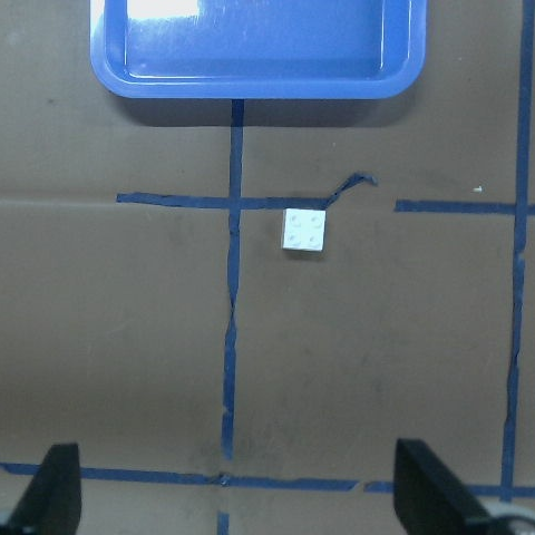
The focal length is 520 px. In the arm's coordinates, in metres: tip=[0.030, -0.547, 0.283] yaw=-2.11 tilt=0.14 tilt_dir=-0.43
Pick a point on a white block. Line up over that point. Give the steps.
White block: pixel (303, 225)
Spot straight below the gripper: (219, 346)
Offset right in the image ≈ 0.070 m
Offset up in the image ≈ 0.099 m
Image right, in the arm's axes = (cos(yaw), sin(yaw)) = (cos(-2.11), sin(-2.11)) = (-0.513, -0.858)
Image up, in the arm's axes = (-sin(yaw), cos(yaw)) = (0.858, -0.513)
Move = offset right × image right + offset up × image up = 0.070 × (-0.513, -0.858) + 0.099 × (0.858, -0.513) = (0.049, -0.111) m
New position = tip + move = (0.030, -0.547) + (0.049, -0.111) = (0.079, -0.658) m
Distance to move = √(0.049² + (-0.111)²) = 0.121 m
Lined up before the move (within 0.02 m)? 0.121 ≥ 0.02, so no
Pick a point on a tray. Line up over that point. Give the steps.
Tray: pixel (155, 49)
Spot straight below the gripper: (219, 346)
Offset right in the image ≈ -0.048 m
Offset up in the image ≈ 0.253 m
Image right, in the arm's axes = (cos(yaw), sin(yaw)) = (cos(-2.11), sin(-2.11)) = (-0.513, -0.858)
Image up, in the arm's axes = (-sin(yaw), cos(yaw)) = (0.858, -0.513)
Move = offset right × image right + offset up × image up = -0.048 × (-0.513, -0.858) + 0.253 × (0.858, -0.513) = (0.242, -0.089) m
New position = tip + move = (0.030, -0.547) + (0.242, -0.089) = (0.272, -0.636) m
Distance to move = √(0.242² + (-0.089)²) = 0.258 m
Lined up before the move (within 0.02 m)? 0.258 ≥ 0.02, so no
